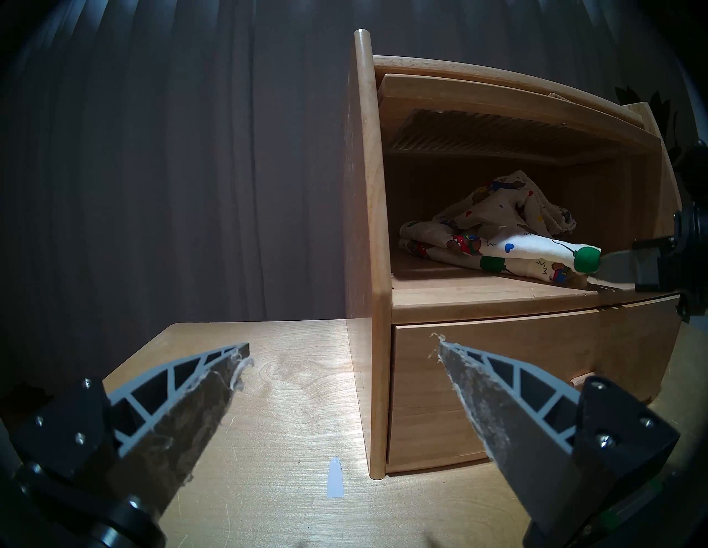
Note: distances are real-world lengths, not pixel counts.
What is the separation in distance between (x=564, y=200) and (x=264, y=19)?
1.199 m

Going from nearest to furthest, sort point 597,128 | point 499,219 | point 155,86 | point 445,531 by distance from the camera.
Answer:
point 445,531 → point 597,128 → point 499,219 → point 155,86

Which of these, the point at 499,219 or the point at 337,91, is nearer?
the point at 499,219

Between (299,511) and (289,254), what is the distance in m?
0.951

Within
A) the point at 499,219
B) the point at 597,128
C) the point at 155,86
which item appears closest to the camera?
the point at 597,128

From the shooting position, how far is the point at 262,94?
0.939 meters

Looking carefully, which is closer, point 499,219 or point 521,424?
point 521,424

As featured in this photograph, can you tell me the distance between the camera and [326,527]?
0.594 ft

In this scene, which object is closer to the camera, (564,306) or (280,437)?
(564,306)

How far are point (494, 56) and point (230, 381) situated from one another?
143.1 centimetres

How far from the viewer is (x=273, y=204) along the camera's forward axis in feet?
3.391

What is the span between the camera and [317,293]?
112.7cm

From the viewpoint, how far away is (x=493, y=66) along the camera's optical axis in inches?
37.74

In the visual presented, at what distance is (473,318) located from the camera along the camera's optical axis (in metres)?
0.192

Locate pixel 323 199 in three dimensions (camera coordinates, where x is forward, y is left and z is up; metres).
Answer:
(1.045, 0.105, 0.288)

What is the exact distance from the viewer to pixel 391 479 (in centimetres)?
22.4

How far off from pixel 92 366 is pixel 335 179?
1526 mm

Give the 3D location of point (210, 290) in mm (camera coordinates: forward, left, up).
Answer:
(1087, 581, -77)

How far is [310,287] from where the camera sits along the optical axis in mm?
1120

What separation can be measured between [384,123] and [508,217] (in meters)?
0.185

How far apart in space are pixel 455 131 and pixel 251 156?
0.907 metres

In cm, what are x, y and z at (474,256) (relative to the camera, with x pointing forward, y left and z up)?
(27.6, -13.1, 1.7)

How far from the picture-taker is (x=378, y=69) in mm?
218
